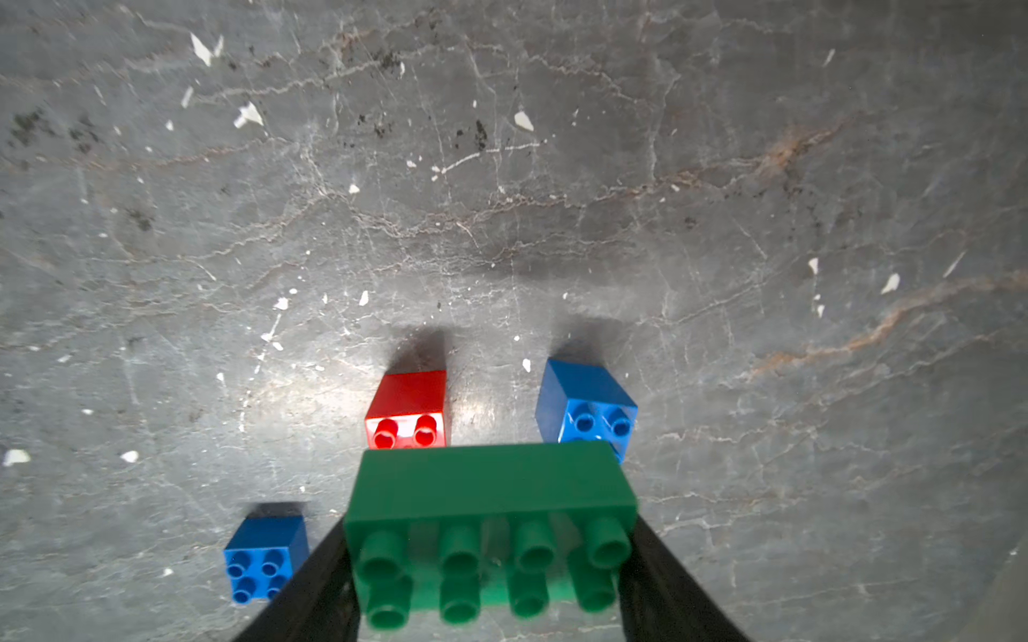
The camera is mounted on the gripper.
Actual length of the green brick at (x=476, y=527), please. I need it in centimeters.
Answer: 6.0 centimeters
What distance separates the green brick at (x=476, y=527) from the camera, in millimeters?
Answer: 74 millimeters
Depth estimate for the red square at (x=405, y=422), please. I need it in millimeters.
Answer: 148 millimeters
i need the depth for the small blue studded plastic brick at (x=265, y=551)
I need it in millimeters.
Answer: 183 millimeters
